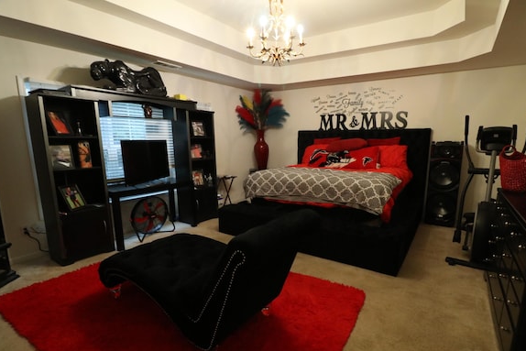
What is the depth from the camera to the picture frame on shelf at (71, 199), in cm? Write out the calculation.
Edge pixels: (64, 185), (77, 208)
True size across the line of sight ~ 27.2 cm
Apparent size = sqrt((77 - 64)**2 + (208 - 185)**2) = 26 px
Focal length ~ 270 px
Distance = focal length * true size / apparent size = 270 * 27.2 / 26 = 282.5 cm
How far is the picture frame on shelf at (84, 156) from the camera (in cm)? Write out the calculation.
Edge pixels: (83, 141), (86, 168)
True size across the line of sight ~ 28.9 cm
Apparent size = sqrt((86 - 83)**2 + (168 - 141)**2) = 27 px
Distance = focal length * true size / apparent size = 270 * 28.9 / 27 = 289.0 cm
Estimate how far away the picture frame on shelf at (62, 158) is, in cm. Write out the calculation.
Edge pixels: (50, 158), (73, 158)
True size across the line of sight ~ 22.4 cm
Apparent size = 73 - 50 = 23 px
Distance = focal length * true size / apparent size = 270 * 22.4 / 23 = 263.0 cm
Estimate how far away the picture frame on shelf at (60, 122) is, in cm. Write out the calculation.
Edge pixels: (50, 111), (64, 134)
True size across the line of sight ~ 27.5 cm
Apparent size = sqrt((64 - 50)**2 + (134 - 111)**2) = 27 px
Distance = focal length * true size / apparent size = 270 * 27.5 / 27 = 275.0 cm
